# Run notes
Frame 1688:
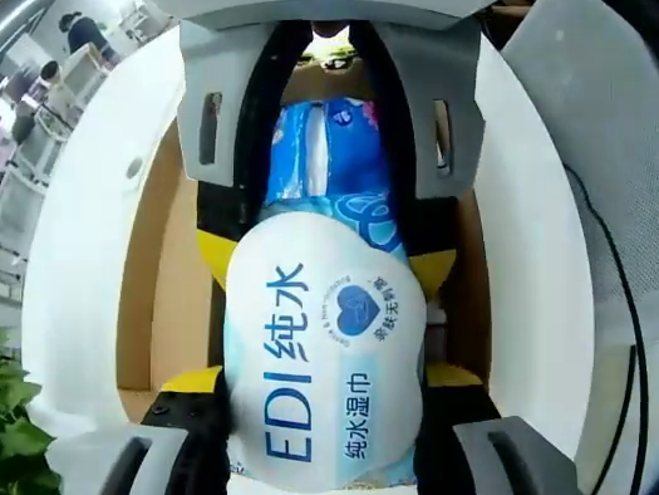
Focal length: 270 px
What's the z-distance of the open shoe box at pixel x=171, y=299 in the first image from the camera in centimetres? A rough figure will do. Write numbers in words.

twenty-three centimetres

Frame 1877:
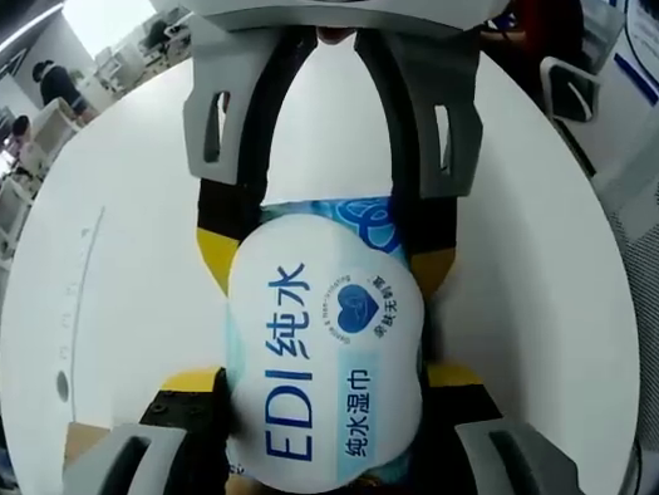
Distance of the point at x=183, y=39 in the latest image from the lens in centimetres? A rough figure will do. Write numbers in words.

two hundred forty-six centimetres

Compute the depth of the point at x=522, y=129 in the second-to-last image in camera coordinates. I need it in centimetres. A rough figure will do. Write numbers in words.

twenty-three centimetres

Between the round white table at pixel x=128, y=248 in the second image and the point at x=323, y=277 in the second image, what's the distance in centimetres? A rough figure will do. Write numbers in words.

twenty-four centimetres

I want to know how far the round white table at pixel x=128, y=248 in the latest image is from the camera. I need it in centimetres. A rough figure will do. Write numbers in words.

twenty-two centimetres

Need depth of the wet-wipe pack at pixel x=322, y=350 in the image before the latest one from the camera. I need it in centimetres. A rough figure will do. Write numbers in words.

eight centimetres

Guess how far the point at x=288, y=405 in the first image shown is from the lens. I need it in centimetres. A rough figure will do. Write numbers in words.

eight centimetres

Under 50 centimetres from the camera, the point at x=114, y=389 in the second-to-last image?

yes

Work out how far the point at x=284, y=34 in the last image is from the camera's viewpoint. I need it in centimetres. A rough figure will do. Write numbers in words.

six centimetres

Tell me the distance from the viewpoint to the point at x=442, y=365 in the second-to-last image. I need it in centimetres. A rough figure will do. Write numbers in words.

ten centimetres

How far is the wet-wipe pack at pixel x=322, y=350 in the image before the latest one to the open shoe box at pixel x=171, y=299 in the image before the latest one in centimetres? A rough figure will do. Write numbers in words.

twenty-two centimetres

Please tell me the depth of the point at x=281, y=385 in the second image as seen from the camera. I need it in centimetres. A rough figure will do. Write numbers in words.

eight centimetres

